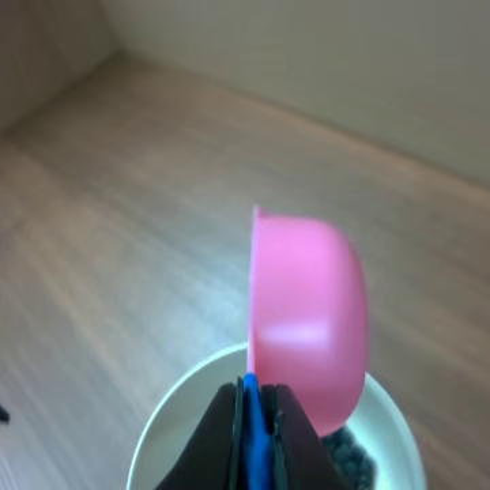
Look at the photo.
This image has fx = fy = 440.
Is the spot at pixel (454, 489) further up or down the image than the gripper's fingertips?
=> In the image, the spot at pixel (454, 489) appears further down.
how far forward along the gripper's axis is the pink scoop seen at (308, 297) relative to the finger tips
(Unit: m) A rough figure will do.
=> It's 0.03 metres.
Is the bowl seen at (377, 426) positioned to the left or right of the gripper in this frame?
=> Right.
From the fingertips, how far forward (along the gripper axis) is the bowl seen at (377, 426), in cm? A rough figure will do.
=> 13 centimetres.
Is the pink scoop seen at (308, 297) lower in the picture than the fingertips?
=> No.
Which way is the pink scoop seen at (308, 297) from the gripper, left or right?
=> That's right.
